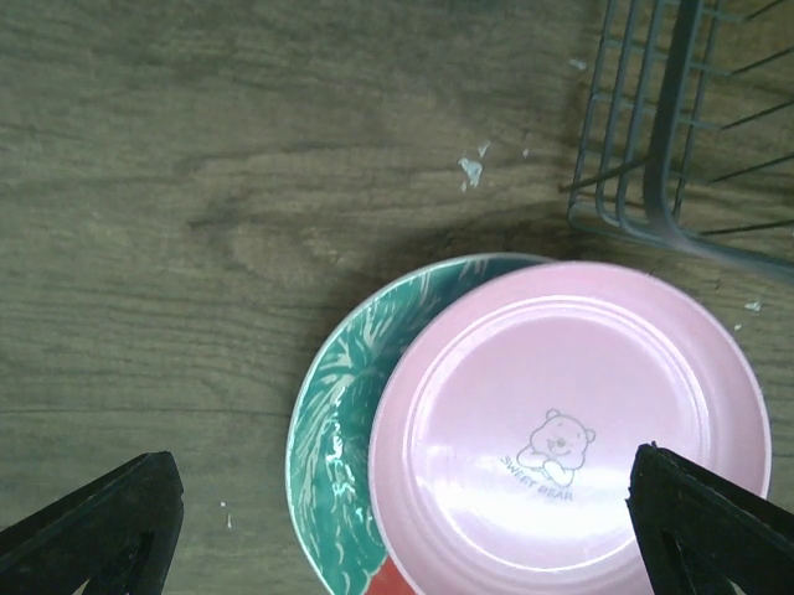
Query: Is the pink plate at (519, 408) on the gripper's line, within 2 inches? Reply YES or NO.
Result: NO
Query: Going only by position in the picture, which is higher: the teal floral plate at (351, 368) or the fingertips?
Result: the teal floral plate at (351, 368)
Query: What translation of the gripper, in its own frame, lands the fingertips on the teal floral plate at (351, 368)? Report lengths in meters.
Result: left 0.026 meters, then down 0.062 meters, then forward 0.137 meters
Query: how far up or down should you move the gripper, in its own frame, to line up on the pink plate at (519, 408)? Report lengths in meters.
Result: down 0.087 meters
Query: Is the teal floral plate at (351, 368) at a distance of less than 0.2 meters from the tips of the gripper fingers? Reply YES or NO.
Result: YES
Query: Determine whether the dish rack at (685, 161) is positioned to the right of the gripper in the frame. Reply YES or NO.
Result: YES
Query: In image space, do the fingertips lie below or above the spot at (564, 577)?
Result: above
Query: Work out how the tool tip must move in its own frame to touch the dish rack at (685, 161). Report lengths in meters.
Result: right 0.165 meters, then up 0.028 meters, then forward 0.218 meters
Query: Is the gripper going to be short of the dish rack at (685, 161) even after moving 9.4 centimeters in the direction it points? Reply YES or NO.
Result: YES
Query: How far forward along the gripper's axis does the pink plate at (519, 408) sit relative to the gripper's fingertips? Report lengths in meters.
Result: 0.136 meters
